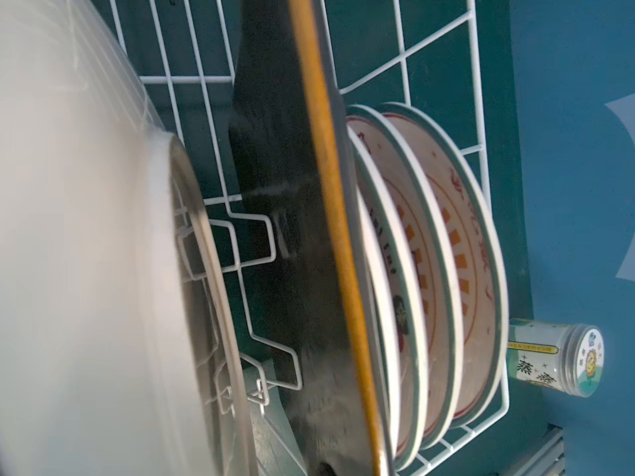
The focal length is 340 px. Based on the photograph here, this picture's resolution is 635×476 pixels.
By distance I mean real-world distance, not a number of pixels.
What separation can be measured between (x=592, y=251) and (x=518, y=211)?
0.109 metres

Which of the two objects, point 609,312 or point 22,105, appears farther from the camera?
point 609,312

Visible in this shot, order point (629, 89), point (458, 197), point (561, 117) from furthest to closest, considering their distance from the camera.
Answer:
point (561, 117) > point (629, 89) > point (458, 197)

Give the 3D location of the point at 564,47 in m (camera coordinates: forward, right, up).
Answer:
(0.562, 0.313, 0.227)

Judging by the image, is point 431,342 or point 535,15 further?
point 535,15

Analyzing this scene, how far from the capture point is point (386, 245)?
0.135 m

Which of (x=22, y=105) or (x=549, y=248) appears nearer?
(x=22, y=105)

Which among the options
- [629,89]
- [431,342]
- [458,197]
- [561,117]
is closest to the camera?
[431,342]

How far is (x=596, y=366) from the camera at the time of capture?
487 mm

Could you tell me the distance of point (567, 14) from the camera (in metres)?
0.555

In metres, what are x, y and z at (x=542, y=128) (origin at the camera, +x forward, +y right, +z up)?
(0.586, 0.311, 0.139)

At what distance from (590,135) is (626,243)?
14.2 centimetres

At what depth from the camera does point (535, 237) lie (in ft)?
2.001

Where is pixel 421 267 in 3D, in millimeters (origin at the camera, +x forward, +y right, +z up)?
(145, 40, -12)

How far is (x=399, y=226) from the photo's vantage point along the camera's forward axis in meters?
0.137

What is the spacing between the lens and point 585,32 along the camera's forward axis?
54.7cm

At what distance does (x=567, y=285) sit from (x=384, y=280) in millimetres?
585

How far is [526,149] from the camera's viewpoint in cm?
60.2

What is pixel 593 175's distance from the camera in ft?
1.837

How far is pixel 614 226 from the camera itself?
1.812 ft

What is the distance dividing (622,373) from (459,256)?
58.1cm

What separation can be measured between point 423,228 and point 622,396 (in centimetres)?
62.3

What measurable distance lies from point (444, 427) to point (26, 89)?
0.557 feet
